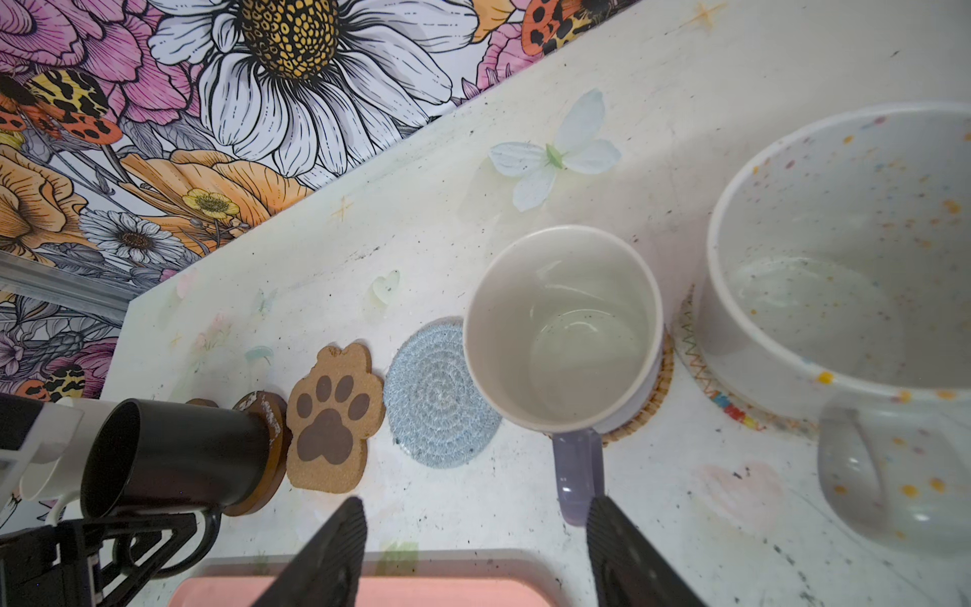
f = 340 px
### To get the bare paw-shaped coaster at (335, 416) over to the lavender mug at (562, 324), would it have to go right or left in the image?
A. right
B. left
A

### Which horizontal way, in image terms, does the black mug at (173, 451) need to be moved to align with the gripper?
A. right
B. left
A

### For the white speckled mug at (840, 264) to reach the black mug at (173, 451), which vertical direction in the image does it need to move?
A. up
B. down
B

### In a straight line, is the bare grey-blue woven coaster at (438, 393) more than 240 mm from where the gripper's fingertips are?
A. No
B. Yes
A

